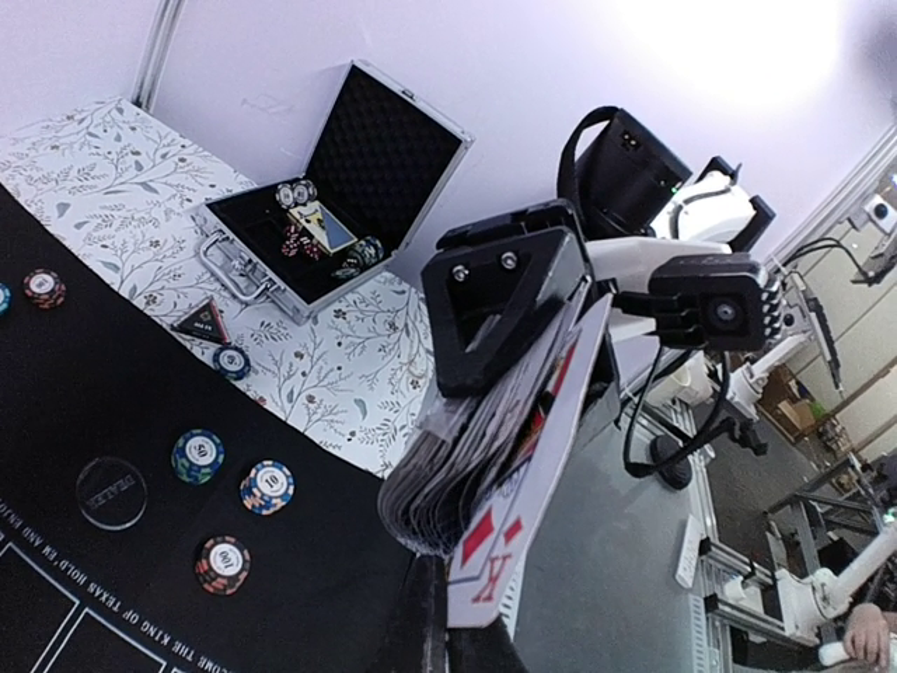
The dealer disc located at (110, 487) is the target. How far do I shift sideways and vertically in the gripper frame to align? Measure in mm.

267 mm to the left, then 156 mm down

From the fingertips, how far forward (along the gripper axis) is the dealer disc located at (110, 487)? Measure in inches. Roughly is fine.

6 in

